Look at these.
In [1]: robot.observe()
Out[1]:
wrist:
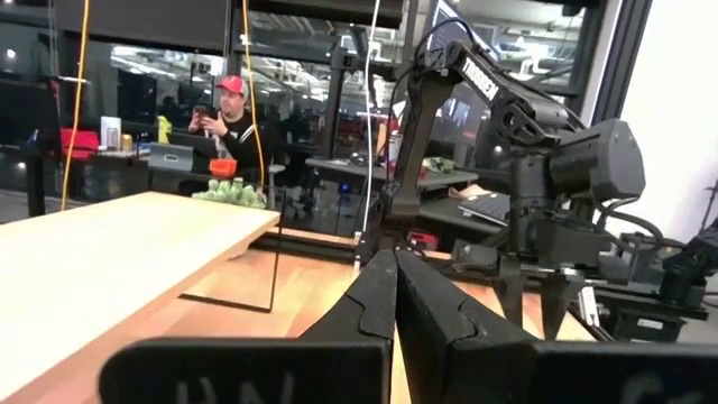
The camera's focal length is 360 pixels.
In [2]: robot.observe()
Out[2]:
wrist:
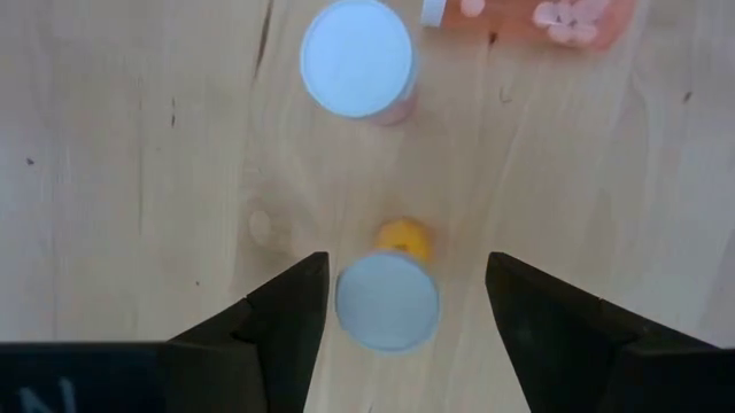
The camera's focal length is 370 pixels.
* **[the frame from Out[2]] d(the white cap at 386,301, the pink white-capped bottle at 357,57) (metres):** 0.08
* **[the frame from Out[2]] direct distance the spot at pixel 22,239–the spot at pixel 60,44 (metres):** 0.10
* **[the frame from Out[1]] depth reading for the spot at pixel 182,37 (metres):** 2.77
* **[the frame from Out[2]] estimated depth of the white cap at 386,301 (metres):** 0.12
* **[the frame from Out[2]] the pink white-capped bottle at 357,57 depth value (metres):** 0.09
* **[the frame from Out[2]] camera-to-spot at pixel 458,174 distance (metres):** 0.18
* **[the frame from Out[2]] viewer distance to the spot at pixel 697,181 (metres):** 0.18
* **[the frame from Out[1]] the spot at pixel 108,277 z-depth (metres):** 0.26
